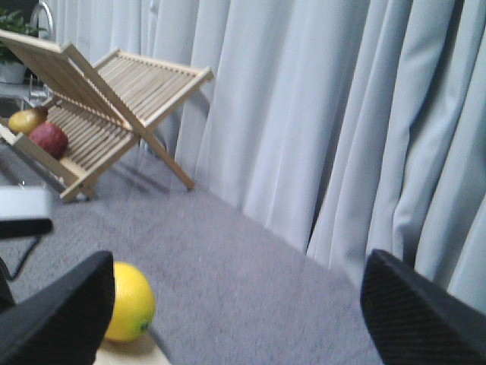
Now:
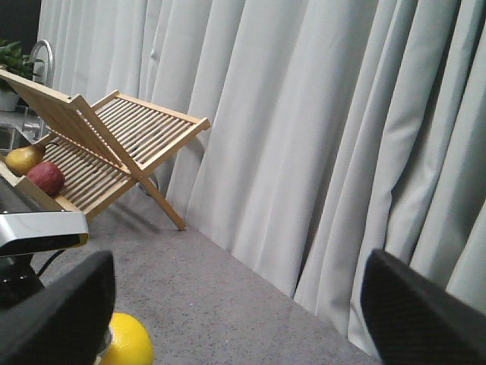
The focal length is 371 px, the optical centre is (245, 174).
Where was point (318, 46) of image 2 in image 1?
out of view
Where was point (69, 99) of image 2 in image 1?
[60, 49]
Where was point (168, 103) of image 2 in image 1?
[171, 58]
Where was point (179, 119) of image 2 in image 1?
[181, 71]
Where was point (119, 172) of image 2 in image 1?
[122, 129]
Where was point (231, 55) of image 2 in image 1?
out of view
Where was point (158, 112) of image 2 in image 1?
[159, 66]
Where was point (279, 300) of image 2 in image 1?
[291, 255]
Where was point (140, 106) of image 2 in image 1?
[141, 61]
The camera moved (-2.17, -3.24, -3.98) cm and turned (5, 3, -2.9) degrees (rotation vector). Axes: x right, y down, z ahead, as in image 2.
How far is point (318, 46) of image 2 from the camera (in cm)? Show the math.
Same point in image 1: out of view, so can't triangulate
Depth by eye ≈ 67.0 cm
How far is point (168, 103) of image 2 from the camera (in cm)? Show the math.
Same point in image 1: (171, 58)
Lens distortion: small
Corrected for the turn = (171, 58) rotated by (-5, -3, 2.9) degrees = (158, 88)
Disparity in y = 88 − 103 = -15 px
Pixels from centre = 88 − 174 = -86 px
Depth = (focal length × move down − pixels from centre × move ahead) ÷ disparity = (371 × (-3.24) − (-86) × (-3.98)) ÷ (-15) = (-1202.04 − 342.28) ÷ (-15) = -1544.32 ÷ (-15) = 103.0 cm
